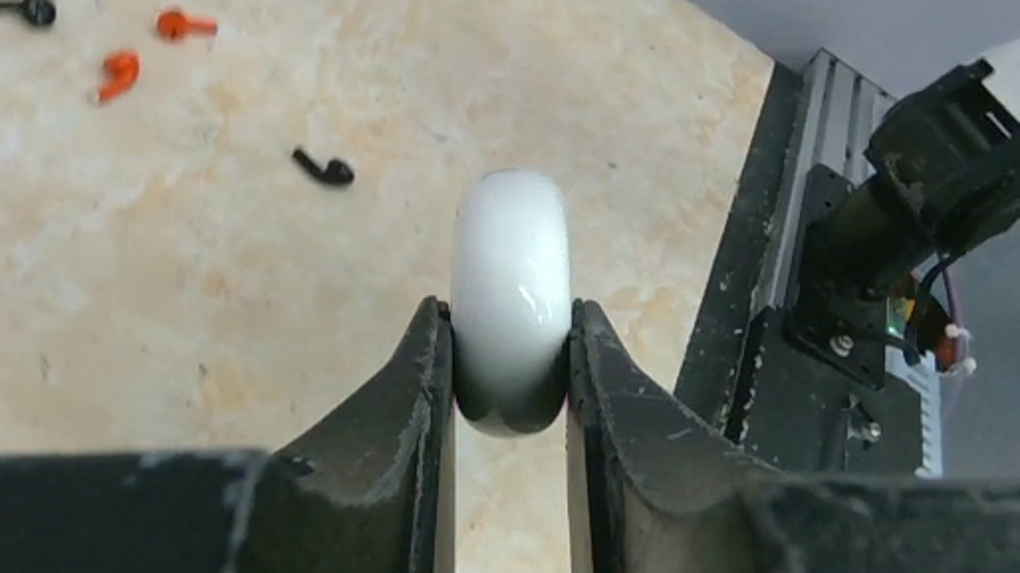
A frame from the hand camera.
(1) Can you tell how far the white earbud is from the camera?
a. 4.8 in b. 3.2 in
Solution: a
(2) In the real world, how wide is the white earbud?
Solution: 0.7 in
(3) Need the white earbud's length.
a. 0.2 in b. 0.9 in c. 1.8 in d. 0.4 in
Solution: c
